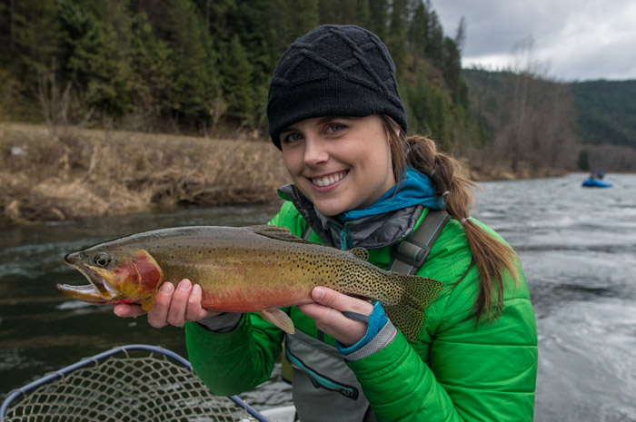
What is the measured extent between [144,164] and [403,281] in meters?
15.3

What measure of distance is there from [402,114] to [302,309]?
39.9 inches

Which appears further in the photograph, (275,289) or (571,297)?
(571,297)

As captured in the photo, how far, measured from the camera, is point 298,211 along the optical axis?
246 centimetres

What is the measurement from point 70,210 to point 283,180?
8003mm

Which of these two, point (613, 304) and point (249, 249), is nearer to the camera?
point (249, 249)

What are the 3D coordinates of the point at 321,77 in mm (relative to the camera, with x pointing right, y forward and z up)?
(14, 1879, 568)

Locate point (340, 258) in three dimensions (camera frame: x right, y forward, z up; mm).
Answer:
(92, 1825, -195)

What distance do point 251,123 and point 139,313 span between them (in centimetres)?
2857

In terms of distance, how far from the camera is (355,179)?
1952 mm

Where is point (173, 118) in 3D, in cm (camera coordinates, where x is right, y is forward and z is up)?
(-1084, 3303, 693)

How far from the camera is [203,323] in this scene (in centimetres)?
195

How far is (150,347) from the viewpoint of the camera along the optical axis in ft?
9.78

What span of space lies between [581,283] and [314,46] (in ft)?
27.0

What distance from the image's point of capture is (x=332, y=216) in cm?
215

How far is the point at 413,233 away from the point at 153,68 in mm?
33235

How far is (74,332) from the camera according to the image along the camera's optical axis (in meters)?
5.52

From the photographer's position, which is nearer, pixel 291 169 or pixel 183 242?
pixel 183 242

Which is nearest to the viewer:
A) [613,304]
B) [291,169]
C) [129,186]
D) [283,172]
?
[291,169]

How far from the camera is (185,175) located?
15.7m

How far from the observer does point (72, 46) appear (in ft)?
94.3

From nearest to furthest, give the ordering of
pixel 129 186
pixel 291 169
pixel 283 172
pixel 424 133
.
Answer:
1. pixel 291 169
2. pixel 424 133
3. pixel 129 186
4. pixel 283 172

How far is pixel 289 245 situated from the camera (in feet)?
6.04
